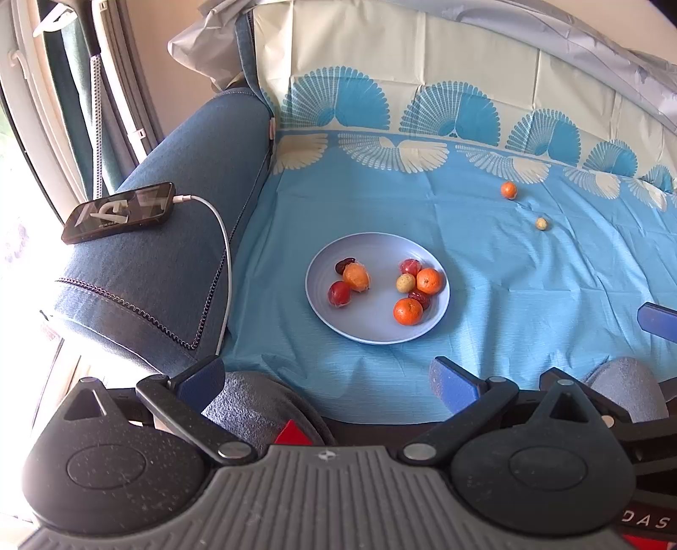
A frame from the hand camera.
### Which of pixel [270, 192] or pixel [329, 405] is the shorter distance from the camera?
pixel [329, 405]

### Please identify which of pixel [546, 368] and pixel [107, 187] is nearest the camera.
pixel [546, 368]

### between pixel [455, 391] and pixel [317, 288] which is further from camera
pixel [317, 288]

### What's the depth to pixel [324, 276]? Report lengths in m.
about 0.446 m

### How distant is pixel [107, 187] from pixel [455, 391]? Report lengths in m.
about 0.988 m

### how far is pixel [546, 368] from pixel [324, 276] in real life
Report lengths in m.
about 0.341 m

